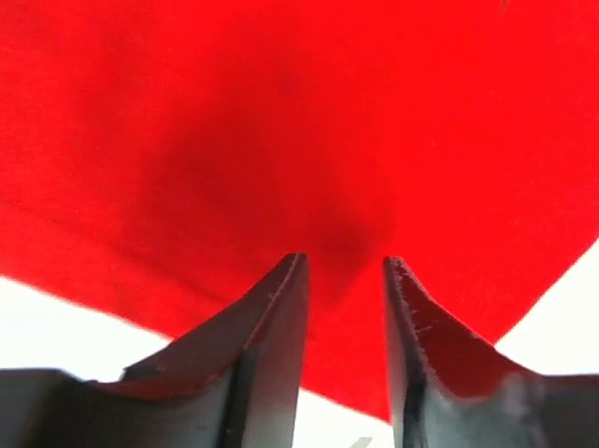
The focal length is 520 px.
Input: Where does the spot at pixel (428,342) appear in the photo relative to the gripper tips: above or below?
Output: below
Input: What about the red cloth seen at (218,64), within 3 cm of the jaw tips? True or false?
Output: false
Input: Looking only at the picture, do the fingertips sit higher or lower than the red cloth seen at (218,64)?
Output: lower
